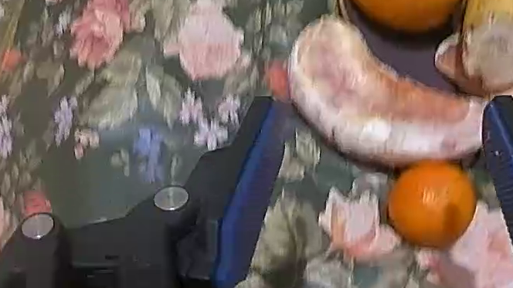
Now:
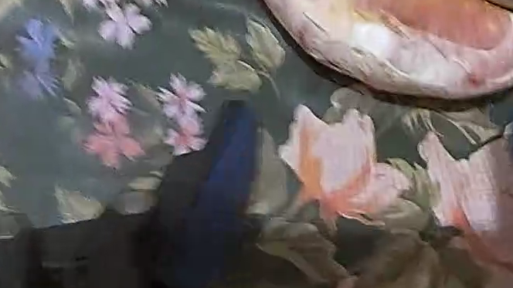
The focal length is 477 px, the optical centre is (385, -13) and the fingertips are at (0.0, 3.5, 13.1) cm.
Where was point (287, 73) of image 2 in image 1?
[323, 167]
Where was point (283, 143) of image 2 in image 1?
[320, 212]
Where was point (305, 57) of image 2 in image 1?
[333, 149]
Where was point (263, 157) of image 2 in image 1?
[305, 219]
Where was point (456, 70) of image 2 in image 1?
[435, 140]
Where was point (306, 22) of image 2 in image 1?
[333, 126]
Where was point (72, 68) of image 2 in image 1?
[175, 162]
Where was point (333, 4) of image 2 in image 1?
[349, 113]
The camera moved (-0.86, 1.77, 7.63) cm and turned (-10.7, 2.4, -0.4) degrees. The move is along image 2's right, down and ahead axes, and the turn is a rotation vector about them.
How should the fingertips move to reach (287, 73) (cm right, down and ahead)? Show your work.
In image 1: (323, 167)
Lens distortion: too large to triangulate
Depth ≈ 13.8 cm
Right of the camera = (x - centre x) · depth / focal length = (287 - 385) · 13.8 / 477 = -2.8 cm
Down from the camera = (y - centre y) · depth / focal length = (73 - (-13)) · 13.8 / 477 = 2.5 cm
From the fingertips = (right, down, depth) - fingertips = (-2.8, 2.5, 13.8) - (0.0, 3.5, 13.1) = (-2.8, -1.0, 0.7) cm
If I closed now, would that point be between the fingertips? maybe
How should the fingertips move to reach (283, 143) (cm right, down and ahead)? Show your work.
In image 1: (320, 212)
Lens distortion: too large to triangulate
Depth ≈ 12.5 cm
Right of the camera ≈ -2.8 cm
Down from the camera ≈ 4.3 cm
From the fingertips = (right, down, depth) - fingertips = (-2.8, 4.3, 12.5) - (0.0, 3.5, 13.1) = (-2.8, 0.8, -0.6) cm
If I closed now, would that point be between the fingertips? maybe
